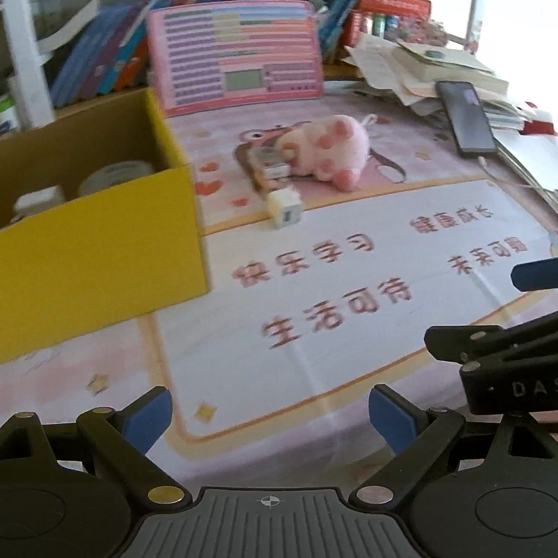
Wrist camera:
Toward the small white jar: must the small silver packet shift left or right in the frame?
A: right B: left
B
Going by the photo, to move the pink plush pig to where the yellow cardboard box seen at column 56, row 271 is, would you go right or left?
A: right B: left
B
Select farther or closer: relative to the camera, which way must the small white jar move to reach the black phone?
A: farther B: closer
A
For the small silver packet to end up at the white tape roll, does it shift right or left?
A: left B: right
A
Is the black phone to the right of the white charger cube seen at column 284, row 208 or to the left of it, in the image?
A: right B: left
A
